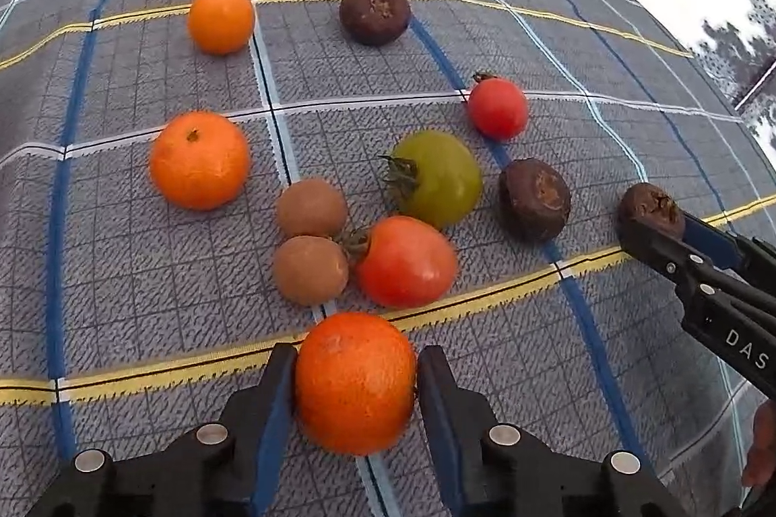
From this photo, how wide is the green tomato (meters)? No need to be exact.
I'd estimate 0.03 metres.
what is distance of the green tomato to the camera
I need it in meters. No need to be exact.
Close to 0.14 metres.
